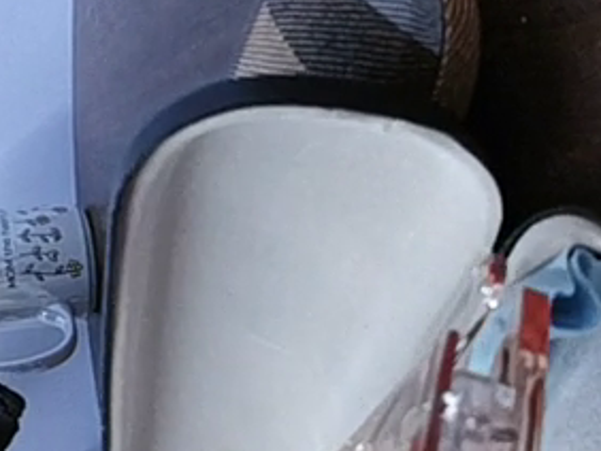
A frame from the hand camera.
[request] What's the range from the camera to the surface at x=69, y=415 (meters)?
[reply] 0.585 meters
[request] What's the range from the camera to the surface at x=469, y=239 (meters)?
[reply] 0.112 meters
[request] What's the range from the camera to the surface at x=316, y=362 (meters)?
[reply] 0.139 meters
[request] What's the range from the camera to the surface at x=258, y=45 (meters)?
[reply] 0.144 meters
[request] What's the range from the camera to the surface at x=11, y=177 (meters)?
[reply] 0.589 meters
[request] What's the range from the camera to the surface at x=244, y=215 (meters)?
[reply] 0.108 meters
